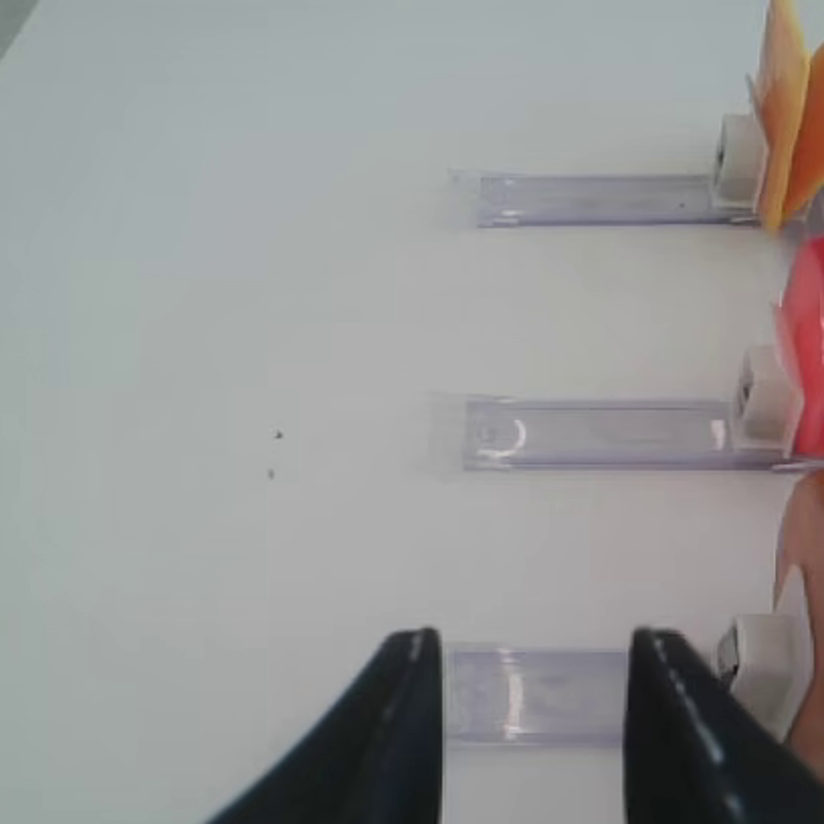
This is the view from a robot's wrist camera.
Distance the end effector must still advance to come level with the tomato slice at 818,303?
23.4 cm
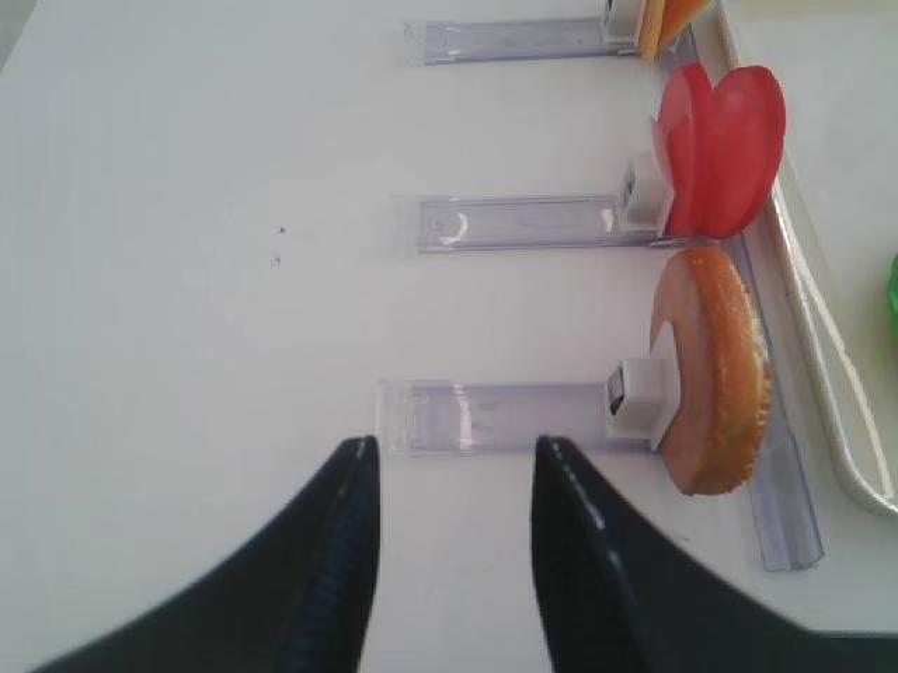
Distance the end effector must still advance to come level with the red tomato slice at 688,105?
21.7 cm
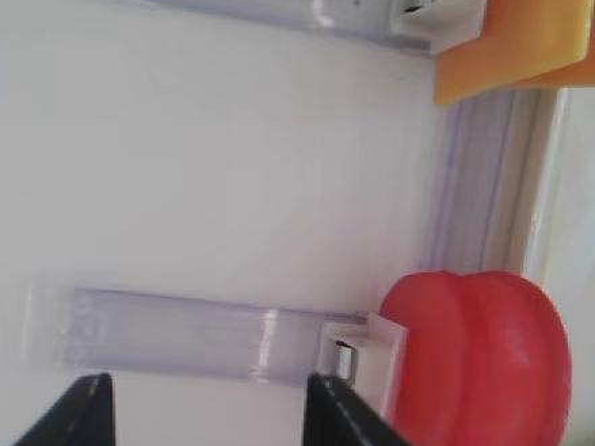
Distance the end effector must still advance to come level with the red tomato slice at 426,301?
11.5 cm
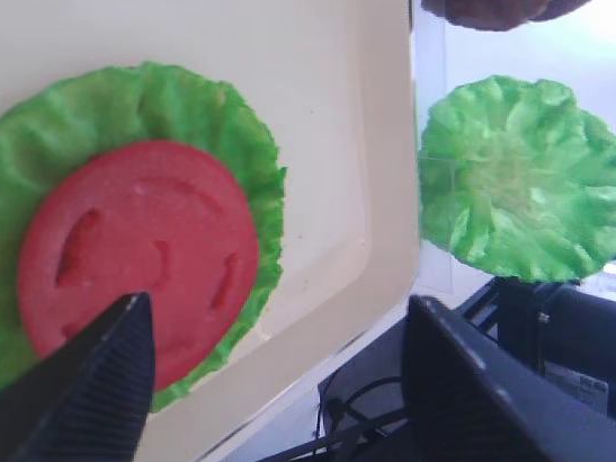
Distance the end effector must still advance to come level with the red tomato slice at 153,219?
5.1 cm
